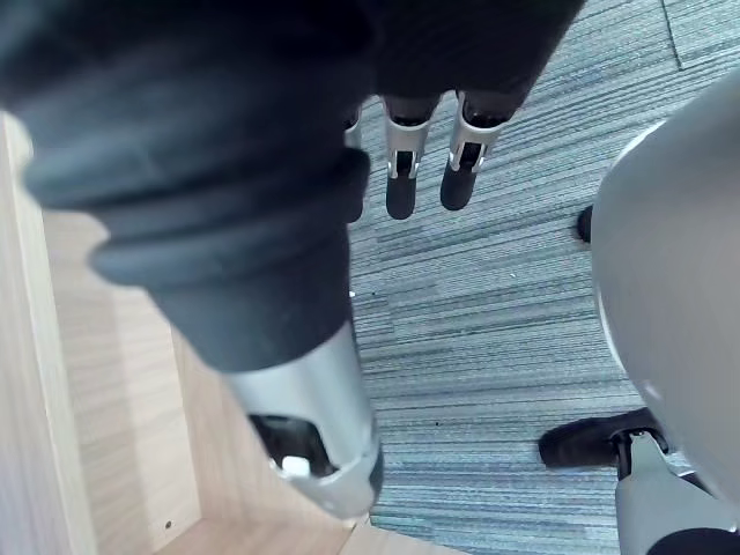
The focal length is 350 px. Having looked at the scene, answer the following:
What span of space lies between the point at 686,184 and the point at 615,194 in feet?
0.110

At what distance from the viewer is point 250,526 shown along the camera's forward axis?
648 mm

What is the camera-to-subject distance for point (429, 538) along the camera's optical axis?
24.85 inches

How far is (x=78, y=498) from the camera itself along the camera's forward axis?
0.279 meters

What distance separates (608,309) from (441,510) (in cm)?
59.5

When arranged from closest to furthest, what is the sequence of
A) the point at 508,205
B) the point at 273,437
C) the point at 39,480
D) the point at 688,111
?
the point at 273,437 → the point at 688,111 → the point at 39,480 → the point at 508,205

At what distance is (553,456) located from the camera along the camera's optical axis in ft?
1.785

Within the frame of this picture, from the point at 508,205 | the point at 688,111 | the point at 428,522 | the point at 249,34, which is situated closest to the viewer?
the point at 249,34

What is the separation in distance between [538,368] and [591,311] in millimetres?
114

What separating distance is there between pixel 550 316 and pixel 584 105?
0.311 metres

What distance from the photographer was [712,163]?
0.117 m

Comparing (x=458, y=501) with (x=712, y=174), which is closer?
(x=712, y=174)

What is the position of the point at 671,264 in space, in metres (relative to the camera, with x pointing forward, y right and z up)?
(0.126, 0.113, 0.010)

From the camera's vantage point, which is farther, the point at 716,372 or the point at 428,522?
the point at 428,522

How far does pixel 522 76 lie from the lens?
0.083 m

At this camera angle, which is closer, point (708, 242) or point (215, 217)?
point (215, 217)

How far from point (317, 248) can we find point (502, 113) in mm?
98

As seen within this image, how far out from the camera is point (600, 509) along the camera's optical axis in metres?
0.523

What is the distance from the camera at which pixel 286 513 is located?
0.653 m

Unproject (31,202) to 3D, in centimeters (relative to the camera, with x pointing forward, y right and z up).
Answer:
(28.2, -26.5, 7.1)

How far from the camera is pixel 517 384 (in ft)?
1.841

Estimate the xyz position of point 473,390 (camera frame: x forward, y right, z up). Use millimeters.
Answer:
(589, 192, -167)

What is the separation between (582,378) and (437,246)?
298 mm
